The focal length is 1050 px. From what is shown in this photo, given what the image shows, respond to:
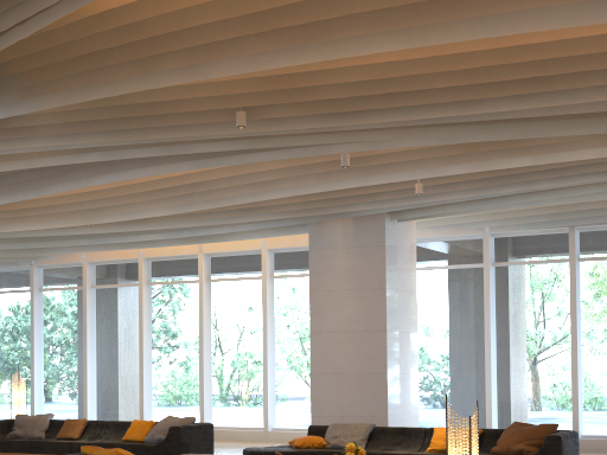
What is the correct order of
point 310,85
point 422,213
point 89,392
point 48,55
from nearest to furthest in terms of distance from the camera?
point 48,55
point 310,85
point 422,213
point 89,392

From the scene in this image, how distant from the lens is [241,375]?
63.4ft

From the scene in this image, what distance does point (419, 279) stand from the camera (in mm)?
17950

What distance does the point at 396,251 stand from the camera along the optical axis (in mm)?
15763

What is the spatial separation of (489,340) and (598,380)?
1801 mm

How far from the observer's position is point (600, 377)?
16403mm

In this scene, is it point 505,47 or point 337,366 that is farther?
point 337,366

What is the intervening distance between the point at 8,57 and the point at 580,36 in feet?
14.4

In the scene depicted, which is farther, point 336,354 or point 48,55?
point 336,354

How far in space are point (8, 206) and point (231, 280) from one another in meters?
5.14

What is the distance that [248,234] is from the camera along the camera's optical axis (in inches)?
687

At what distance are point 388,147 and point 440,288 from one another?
770 cm

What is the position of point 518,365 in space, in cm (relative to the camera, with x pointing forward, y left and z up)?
(1700, -348, -224)

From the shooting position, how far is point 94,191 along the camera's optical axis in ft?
48.4

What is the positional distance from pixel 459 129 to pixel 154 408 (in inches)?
471

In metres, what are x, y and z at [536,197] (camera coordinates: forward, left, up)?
(13.84, -3.01, 0.38)

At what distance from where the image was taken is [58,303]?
2145 cm

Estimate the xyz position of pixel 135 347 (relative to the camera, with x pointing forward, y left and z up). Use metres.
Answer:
(20.46, 3.30, -2.36)

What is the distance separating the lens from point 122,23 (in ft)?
24.9

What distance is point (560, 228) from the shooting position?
16757 millimetres

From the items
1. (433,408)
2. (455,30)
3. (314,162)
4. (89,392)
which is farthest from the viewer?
(89,392)

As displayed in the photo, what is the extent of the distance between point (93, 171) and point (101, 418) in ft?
32.3

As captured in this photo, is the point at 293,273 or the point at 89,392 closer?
the point at 293,273
